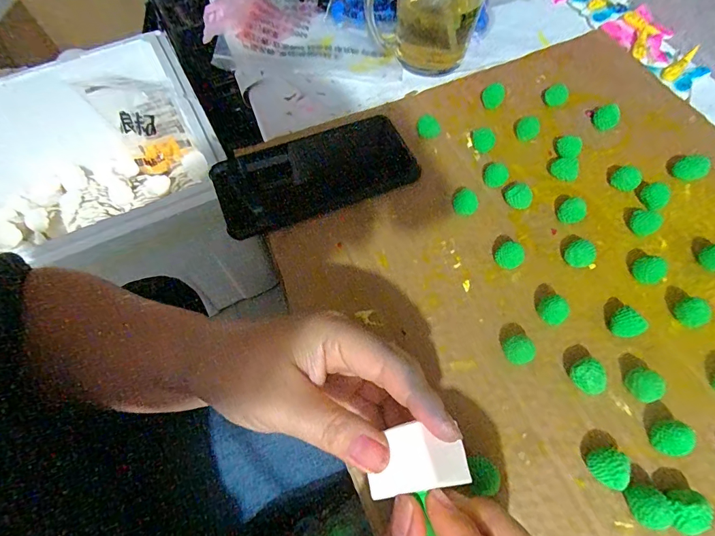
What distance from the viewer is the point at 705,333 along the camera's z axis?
10.35 inches

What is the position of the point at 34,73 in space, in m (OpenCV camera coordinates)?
(-0.554, -0.334, 0.670)

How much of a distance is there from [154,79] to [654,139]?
78.7 centimetres

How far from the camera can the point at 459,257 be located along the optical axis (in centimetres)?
29.7

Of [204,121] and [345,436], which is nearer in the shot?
[345,436]

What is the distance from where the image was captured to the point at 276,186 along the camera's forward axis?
0.316 metres

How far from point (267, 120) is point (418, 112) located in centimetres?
14.3

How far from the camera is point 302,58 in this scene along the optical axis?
413 millimetres

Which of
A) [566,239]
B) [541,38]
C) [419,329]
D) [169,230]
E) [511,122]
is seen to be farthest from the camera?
[169,230]

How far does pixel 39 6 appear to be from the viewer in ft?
3.230

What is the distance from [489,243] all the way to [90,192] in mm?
883

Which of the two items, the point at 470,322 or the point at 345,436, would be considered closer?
the point at 345,436

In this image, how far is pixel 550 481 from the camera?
22.4cm

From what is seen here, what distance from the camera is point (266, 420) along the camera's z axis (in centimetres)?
17.9

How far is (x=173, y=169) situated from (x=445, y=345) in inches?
31.75

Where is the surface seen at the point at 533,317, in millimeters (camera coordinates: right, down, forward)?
(123, 35, 273)

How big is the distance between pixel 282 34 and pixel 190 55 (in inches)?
17.56

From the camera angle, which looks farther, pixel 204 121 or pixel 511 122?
pixel 204 121

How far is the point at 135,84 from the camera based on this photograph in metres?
0.734

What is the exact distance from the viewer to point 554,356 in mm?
257

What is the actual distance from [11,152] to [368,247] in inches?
35.24

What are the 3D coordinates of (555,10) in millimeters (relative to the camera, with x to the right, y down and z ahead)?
(229, -299, 453)

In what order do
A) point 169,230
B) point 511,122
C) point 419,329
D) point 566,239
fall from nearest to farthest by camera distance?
point 419,329 → point 566,239 → point 511,122 → point 169,230
